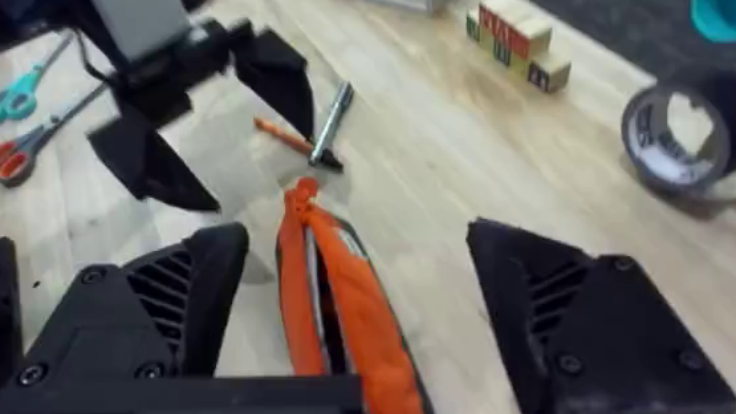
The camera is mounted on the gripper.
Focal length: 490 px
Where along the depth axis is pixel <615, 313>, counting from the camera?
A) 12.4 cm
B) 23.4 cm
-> A)
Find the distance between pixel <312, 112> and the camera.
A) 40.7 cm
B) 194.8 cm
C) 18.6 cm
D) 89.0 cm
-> A)
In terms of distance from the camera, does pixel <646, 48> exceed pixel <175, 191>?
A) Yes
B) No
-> A)
